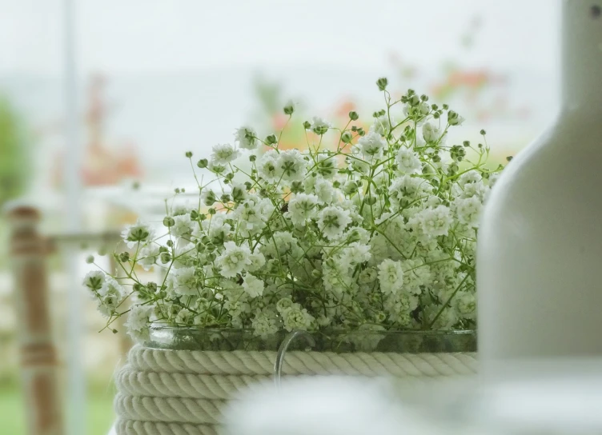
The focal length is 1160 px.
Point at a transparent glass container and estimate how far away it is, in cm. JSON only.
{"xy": [314, 341], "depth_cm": 33.1}
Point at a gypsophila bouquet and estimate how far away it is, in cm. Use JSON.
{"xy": [318, 232], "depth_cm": 35.6}
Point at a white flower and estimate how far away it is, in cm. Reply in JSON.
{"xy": [407, 190], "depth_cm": 35.7}
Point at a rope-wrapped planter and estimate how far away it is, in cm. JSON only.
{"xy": [233, 373], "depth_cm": 33.7}
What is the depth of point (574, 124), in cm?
25.1
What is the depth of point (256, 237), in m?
0.359
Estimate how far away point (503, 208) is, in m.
0.249
